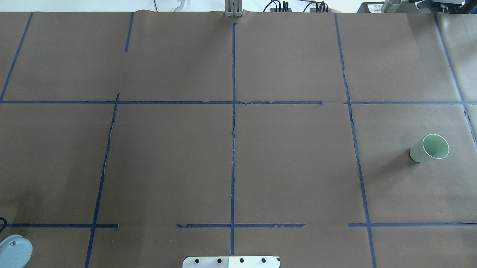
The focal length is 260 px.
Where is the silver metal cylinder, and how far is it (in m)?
(389, 6), 1.076 m
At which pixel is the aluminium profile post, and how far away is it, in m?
(233, 8), 0.992 m
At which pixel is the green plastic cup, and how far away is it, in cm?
(433, 146), 80.3 cm
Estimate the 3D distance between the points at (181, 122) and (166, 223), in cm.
32.2
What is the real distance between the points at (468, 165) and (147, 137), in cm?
104.0
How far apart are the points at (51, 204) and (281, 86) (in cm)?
81.9
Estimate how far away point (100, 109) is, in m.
0.888
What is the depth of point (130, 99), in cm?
89.7
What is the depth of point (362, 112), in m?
0.889
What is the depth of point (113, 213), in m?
0.763
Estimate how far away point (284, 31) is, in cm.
101.6
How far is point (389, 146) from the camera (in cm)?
84.9
